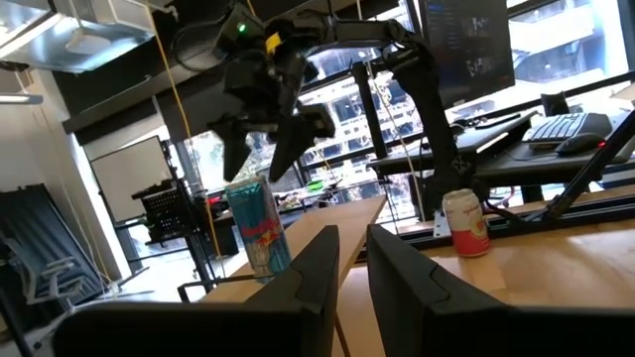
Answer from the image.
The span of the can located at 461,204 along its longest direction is 12.8 centimetres.
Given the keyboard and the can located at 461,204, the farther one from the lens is the keyboard.
